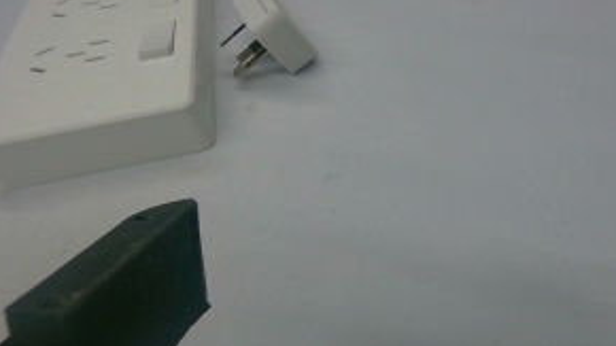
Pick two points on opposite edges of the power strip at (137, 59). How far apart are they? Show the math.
Physical size ≈ 9.0 cm
Edges: (1, 59), (213, 59)
Size in the image = 213 - 1 = 212 px
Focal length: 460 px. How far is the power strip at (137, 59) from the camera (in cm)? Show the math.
Distance = focal length · physical size / size in the image = 460 · 9.0 / 212 = 19.5 cm
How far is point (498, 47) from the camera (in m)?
0.226
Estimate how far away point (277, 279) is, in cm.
15.4
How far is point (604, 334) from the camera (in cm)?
13.6
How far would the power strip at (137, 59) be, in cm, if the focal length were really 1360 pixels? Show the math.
Distance = focal length · physical size / size in the image = 1360 · 9.0 / 212 = 57.7 cm
